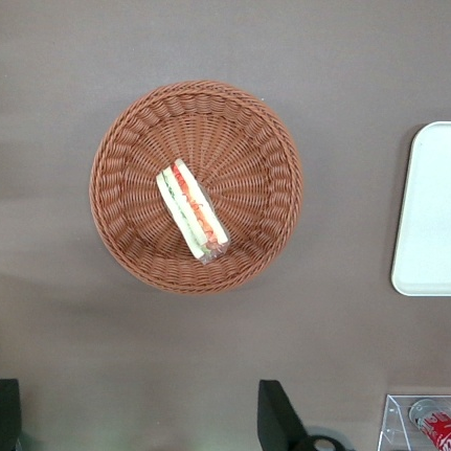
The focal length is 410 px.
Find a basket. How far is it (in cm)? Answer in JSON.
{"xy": [235, 145], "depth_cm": 58.3}
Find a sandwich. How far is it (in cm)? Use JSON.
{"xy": [205, 235], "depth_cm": 51.2}
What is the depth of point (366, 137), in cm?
59.3
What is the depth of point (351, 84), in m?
0.574
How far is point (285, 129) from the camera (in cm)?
53.4
